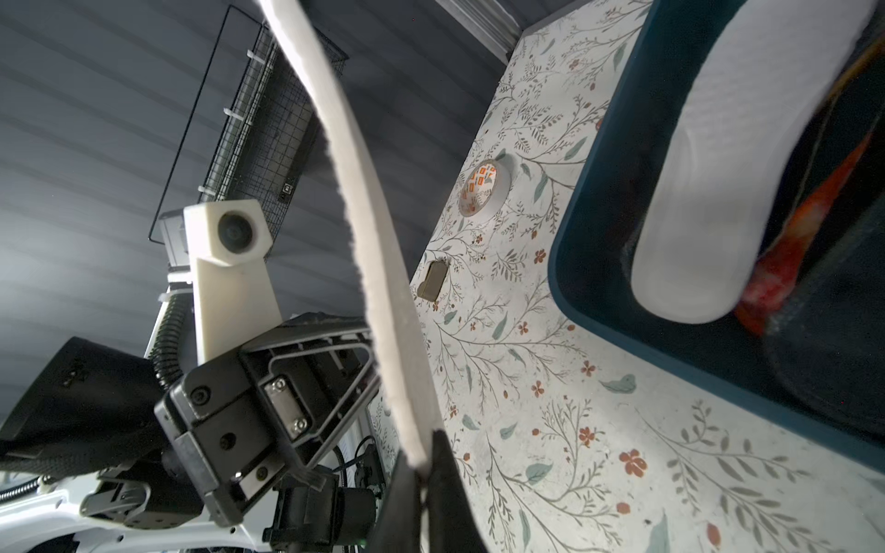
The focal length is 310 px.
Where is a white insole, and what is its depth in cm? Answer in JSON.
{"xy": [779, 54], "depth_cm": 17.8}
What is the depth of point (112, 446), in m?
0.161
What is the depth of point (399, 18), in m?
0.566
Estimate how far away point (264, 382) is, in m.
0.144
